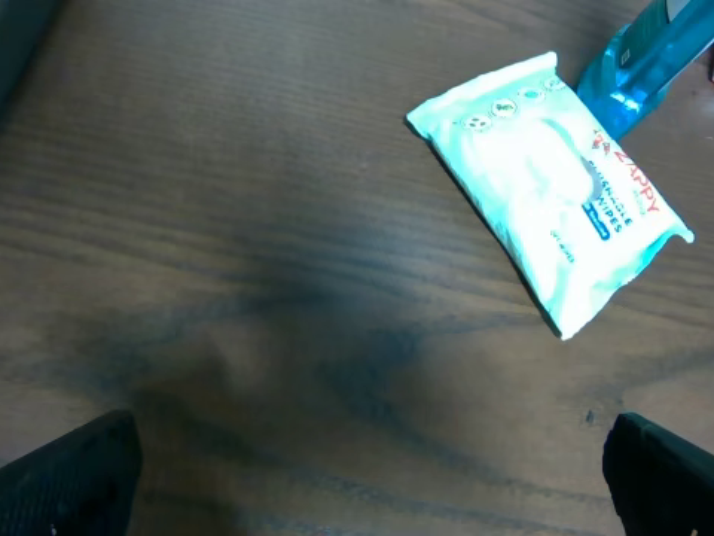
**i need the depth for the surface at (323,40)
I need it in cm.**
25.6 centimetres.

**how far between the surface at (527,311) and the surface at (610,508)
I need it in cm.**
8.5 centimetres.

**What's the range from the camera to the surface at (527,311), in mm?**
217 millimetres.

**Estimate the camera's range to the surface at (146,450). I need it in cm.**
16.7 centimetres.

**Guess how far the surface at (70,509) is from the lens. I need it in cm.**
7.8 centimetres.

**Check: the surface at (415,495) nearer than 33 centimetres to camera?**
Yes.

